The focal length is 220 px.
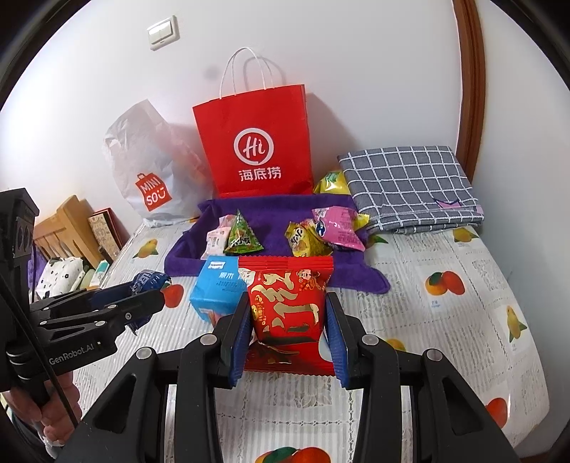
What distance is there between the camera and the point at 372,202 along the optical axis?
0.409 metres

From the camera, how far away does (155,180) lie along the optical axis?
427 mm

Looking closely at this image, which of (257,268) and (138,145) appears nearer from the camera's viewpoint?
(257,268)

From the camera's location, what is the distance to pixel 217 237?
405mm

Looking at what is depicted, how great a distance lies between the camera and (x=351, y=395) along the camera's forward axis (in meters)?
0.201

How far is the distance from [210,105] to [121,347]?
480 millimetres

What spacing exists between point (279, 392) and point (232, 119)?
18.14 inches

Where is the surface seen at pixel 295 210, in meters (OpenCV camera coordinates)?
(0.012, -0.071, 0.481)

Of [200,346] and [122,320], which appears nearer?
[200,346]

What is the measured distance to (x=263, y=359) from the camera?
102 mm

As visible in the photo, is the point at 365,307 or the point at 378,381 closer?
the point at 378,381

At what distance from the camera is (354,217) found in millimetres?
345

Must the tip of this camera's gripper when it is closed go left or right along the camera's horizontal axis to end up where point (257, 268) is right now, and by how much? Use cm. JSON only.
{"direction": "left", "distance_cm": 1.9}

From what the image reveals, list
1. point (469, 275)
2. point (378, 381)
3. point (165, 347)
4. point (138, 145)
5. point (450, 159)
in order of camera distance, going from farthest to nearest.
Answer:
1. point (450, 159)
2. point (138, 145)
3. point (469, 275)
4. point (165, 347)
5. point (378, 381)

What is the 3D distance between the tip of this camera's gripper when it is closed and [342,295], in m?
0.202

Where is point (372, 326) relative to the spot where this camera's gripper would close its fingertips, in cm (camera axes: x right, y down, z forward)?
(11.1, 7.7, 13.9)

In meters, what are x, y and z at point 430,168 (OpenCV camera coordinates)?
(0.353, -0.185, 0.446)

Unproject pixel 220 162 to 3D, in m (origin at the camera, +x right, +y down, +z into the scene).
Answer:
(-0.152, -0.177, 0.444)

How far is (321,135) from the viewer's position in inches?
19.71

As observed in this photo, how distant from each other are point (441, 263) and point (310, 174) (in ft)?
1.058

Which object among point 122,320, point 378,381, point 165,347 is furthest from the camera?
point 165,347

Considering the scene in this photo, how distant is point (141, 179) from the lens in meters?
0.425

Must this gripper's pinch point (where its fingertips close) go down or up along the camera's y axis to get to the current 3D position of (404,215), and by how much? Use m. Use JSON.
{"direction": "up", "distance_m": 0.089}

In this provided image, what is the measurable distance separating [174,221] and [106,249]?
54.7cm

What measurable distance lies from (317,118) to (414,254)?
380mm

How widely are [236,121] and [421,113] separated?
0.463 meters

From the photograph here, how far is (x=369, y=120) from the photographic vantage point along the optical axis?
46.2 cm
